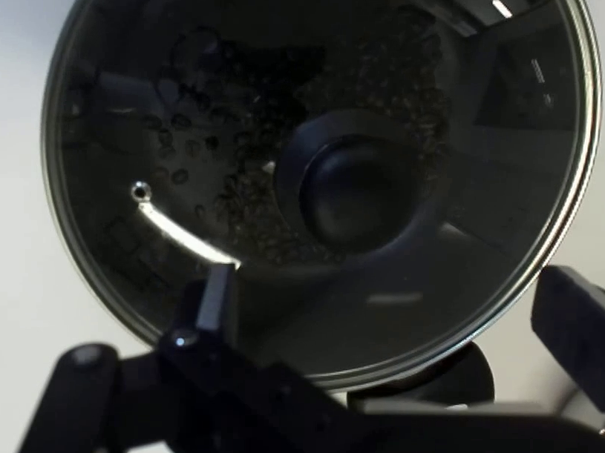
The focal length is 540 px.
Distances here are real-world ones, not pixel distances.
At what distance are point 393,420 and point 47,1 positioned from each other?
1.000ft

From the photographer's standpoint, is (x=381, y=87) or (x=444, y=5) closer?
(x=444, y=5)

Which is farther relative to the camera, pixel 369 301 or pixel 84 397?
pixel 369 301

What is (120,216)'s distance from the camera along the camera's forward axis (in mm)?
299

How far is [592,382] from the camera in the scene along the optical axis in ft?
0.448

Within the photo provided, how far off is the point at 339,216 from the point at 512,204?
0.139 m

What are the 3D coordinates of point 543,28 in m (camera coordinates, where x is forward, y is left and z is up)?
(0.258, -0.112, 0.093)

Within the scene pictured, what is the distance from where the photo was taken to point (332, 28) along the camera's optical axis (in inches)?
12.77

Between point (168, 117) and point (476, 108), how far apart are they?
18.5cm

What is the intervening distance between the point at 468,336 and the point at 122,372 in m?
0.228

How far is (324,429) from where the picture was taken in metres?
0.084

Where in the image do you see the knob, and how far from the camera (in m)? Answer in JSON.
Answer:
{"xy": [358, 198], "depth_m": 0.205}

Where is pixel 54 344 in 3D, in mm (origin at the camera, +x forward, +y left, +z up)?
(386, 178, -85)

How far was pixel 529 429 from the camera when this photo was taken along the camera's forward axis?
9.5cm

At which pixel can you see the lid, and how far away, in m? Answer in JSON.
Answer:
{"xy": [280, 323], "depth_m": 0.346}

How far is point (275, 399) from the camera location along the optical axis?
9.1 centimetres

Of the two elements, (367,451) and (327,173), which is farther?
(327,173)

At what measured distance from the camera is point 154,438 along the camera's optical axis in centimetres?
11.4

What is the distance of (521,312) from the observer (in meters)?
0.458
